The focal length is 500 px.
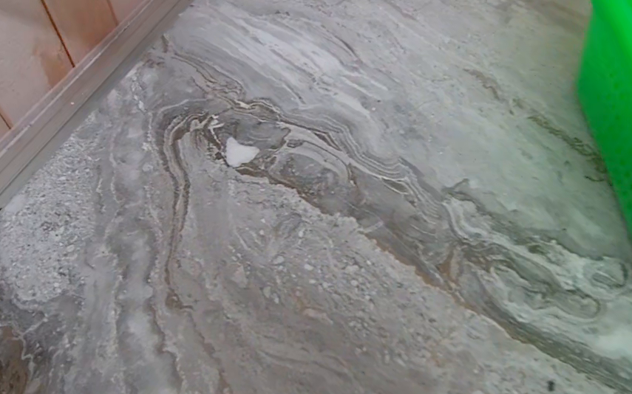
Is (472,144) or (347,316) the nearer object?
(347,316)

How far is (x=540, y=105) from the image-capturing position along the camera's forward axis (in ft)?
1.021

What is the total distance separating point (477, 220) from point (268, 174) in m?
0.120

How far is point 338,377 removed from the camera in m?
0.232

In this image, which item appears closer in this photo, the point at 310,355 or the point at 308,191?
the point at 310,355

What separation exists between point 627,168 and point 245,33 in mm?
256

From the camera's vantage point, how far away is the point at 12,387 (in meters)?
0.233

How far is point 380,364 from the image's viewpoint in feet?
0.765

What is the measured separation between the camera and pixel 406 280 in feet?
0.831

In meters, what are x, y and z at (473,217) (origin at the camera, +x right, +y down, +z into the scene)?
(0.087, 0.010, 0.270)

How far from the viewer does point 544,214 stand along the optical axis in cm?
27.1

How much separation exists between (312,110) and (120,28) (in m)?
0.171

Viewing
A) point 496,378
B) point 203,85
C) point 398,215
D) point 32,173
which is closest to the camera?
point 496,378

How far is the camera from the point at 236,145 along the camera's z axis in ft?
0.986

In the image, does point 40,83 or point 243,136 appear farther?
point 40,83

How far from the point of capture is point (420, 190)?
280 millimetres

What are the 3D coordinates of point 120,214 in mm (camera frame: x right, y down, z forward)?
(-106, 8, 278)

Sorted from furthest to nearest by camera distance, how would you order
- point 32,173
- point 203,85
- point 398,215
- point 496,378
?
point 203,85
point 32,173
point 398,215
point 496,378

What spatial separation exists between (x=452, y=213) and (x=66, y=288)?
0.661ft

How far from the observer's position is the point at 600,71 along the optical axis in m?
0.269

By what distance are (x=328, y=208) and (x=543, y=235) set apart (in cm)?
11.7

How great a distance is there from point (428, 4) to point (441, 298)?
222mm

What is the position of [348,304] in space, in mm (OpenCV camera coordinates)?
(17, 49, 248)
